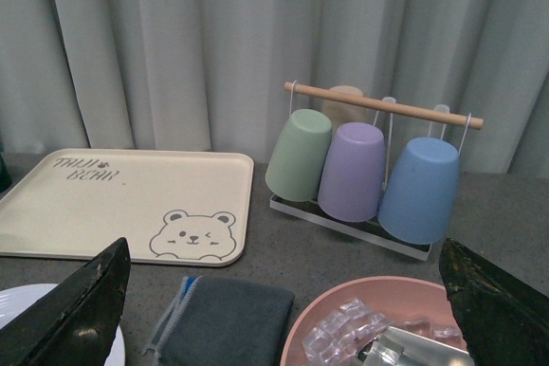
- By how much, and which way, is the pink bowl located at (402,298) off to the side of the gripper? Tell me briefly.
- 12.7 cm right to line up with the pink bowl.
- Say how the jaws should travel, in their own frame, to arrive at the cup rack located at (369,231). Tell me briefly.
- You'd move 15.2 cm right, 25.6 cm down and 30.7 cm forward.
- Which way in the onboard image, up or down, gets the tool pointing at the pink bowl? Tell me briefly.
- Camera frame says down.
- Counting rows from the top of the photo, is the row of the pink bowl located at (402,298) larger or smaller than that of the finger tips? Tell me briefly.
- The row number is larger for the pink bowl located at (402,298).
